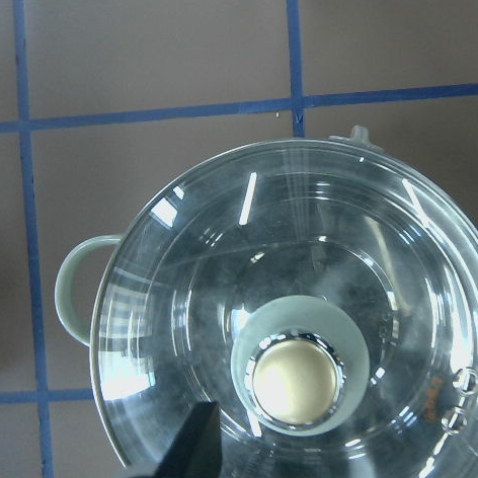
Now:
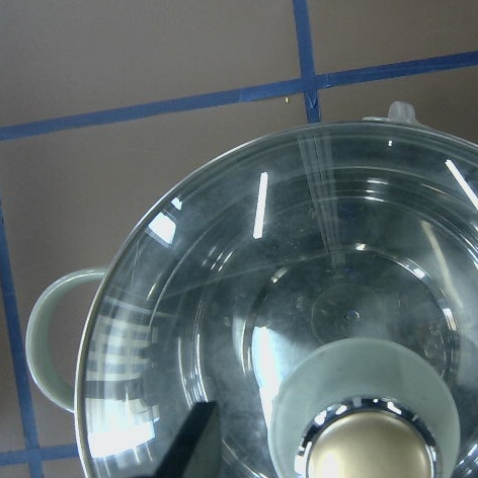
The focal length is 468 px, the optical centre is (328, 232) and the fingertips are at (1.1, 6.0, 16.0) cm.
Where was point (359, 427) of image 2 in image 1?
[293, 350]
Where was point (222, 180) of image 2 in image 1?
[214, 175]
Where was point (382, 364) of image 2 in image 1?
[316, 313]
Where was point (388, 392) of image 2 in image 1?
[318, 332]
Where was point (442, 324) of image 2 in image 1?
[385, 304]
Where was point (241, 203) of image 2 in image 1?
[229, 194]
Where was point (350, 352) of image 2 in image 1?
[292, 305]
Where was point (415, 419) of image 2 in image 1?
[335, 354]
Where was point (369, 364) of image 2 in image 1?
[307, 311]
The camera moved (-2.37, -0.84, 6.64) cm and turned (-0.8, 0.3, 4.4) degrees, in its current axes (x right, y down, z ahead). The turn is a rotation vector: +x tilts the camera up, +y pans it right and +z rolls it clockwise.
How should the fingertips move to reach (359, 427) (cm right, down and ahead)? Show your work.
Same point in image 1: (293, 350)
Lens distortion: small
Corrected for the turn = (293, 350) rotated by (0.8, -0.3, -4.4) degrees = (300, 346)
Shift in y = 346 - 427 = -81 px
Pixels from centre = 346 - 232 = 114 px
Depth = (focal length * move down - pixels from centre * move ahead) / shift = (468 * (-0.84) - 114 * 6.64) / (-81) = (-393.12 - 756.96) / (-81) = -1150.08 / (-81) = 14.2 cm
Right of the camera = (x - centre x) * depth / focal length = (359 - 328) * 14.2 / 468 = 0.9 cm
Down from the camera = (y - centre y) * depth / focal length = (427 - 232) * 14.2 / 468 = 5.9 cm
From the fingertips = (right, down, depth) - fingertips = (0.9, 5.9, 14.2) - (1.1, 6.0, 16.0) = (-0.2, -0.1, -1.8) cm
Between the fingers? yes
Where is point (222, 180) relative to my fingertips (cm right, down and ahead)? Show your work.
Same point in image 1: (214, 175)
Lens distortion: small
Corrected for the turn = (214, 175) rotated by (0.8, -0.3, -4.4) degrees = (207, 177)
Shift in x = 207 - 222 = -15 px
Pixels from centre = 207 - 328 = -121 px
Depth = (focal length * move right - pixels from centre * move ahead) / shift = (468 * (-2.37) - (-121) * 6.64) / (-15) = (-1109.16 - (-803.44)) / (-15) = -305.72 / (-15) = 20.4 cm
Right of the camera = (x - centre x) * depth / focal length = (222 - 328) * 20.4 / 468 = -4.6 cm
Down from the camera = (y - centre y) * depth / focal length = (180 - 232) * 20.4 / 468 = -2.3 cm
From the fingertips = (right, down, depth) - fingertips = (-4.6, -2.3, 20.4) - (1.1, 6.0, 16.0) = (-5.7, -8.3, 4.4) cm
Between the fingers? no
